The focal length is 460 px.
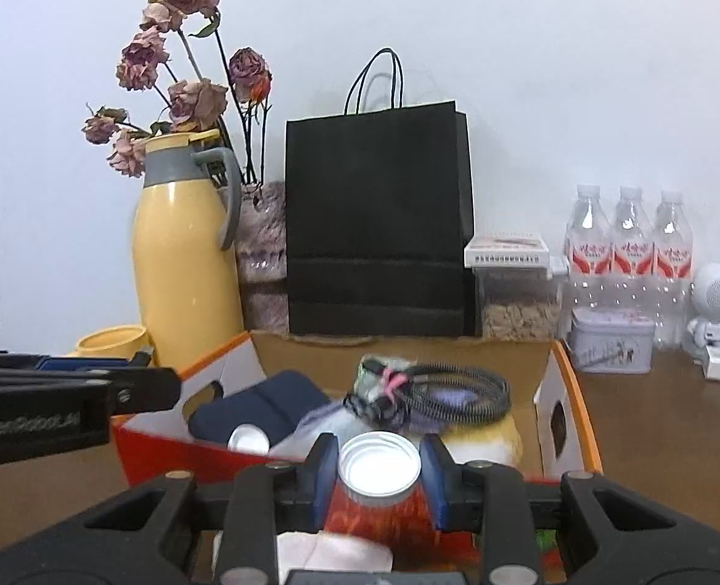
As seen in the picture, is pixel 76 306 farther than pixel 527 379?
Yes

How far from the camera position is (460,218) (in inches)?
21.52

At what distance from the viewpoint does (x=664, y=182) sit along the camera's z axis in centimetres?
54.0

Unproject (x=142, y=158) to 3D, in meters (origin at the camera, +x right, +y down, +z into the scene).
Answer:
(-0.313, -0.197, 0.592)

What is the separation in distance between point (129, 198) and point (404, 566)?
92.1cm

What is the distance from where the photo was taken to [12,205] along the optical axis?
1.11 meters

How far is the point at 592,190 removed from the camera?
1.818 feet

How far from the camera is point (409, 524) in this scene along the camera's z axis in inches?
9.32

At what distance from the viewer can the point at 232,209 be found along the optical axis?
1.738ft

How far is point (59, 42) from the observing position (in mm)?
917

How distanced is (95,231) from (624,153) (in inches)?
42.41

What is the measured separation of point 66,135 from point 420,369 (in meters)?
1.10

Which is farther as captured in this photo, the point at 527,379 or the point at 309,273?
the point at 309,273

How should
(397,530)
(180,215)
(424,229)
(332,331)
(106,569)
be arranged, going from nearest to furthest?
(106,569) < (397,530) < (180,215) < (424,229) < (332,331)

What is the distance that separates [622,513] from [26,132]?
4.881ft

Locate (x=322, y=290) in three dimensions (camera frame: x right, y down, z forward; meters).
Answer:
(-0.053, -0.004, 0.646)

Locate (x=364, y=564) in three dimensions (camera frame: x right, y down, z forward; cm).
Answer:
(0.1, 14.7, 21.9)

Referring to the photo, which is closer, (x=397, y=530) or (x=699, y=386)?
(x=397, y=530)

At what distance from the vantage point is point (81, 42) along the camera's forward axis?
88.4 centimetres

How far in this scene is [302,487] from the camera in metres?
0.09

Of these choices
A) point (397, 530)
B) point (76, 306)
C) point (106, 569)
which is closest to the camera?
point (106, 569)

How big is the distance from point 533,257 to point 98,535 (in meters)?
0.49

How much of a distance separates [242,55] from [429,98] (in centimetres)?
27.8
